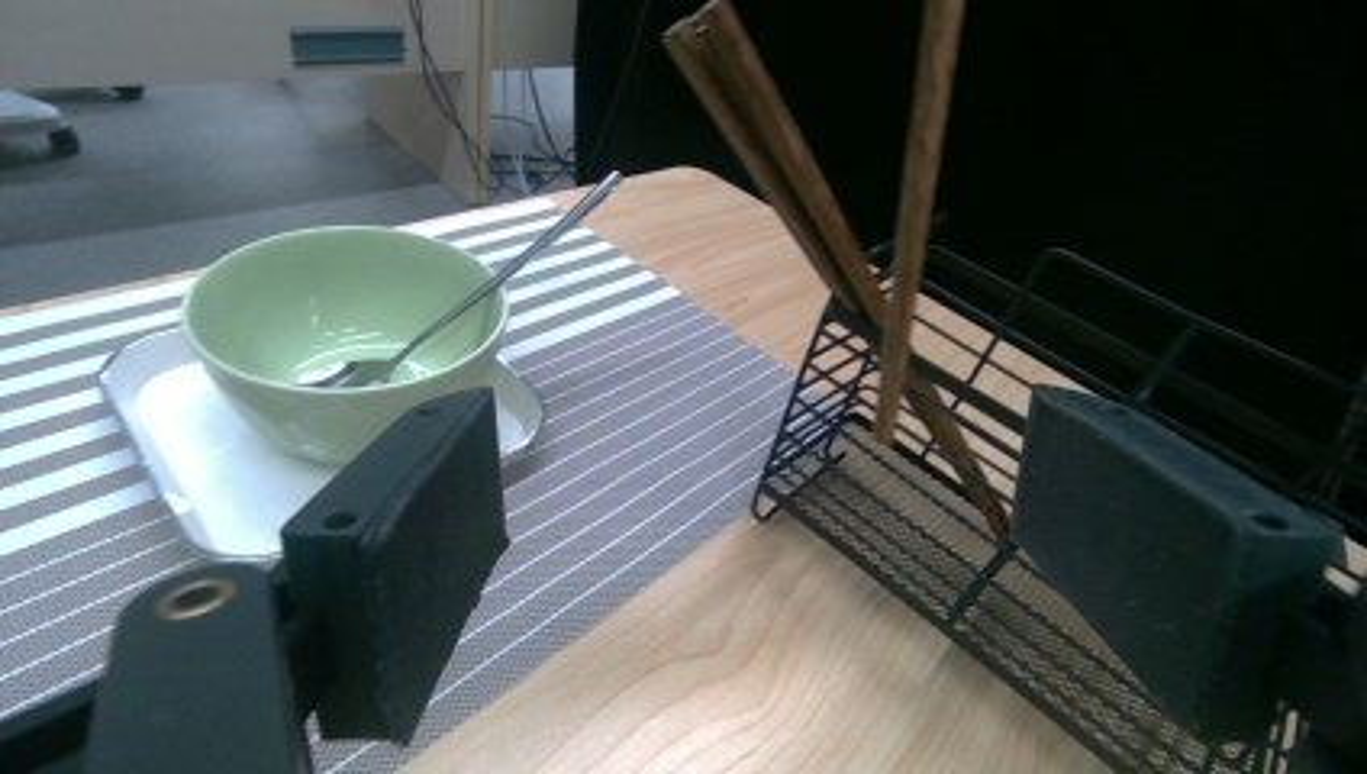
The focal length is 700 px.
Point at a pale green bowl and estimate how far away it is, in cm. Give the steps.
Pixel: (320, 298)
Endpoints: (224, 392), (470, 257)
Apparent size = √((470 − 224)² + (392 − 257)²) = 281 px
Real size ≈ 12.0 cm
Distance = focal length × real size ÷ apparent size = 700 × 12.0 ÷ 281 = 29.9 cm
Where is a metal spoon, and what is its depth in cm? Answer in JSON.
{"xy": [359, 372], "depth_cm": 30.6}
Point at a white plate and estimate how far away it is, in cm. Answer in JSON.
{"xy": [233, 485], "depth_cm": 28.3}
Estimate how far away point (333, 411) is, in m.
0.252
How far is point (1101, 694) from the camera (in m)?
0.284
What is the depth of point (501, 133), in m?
1.829
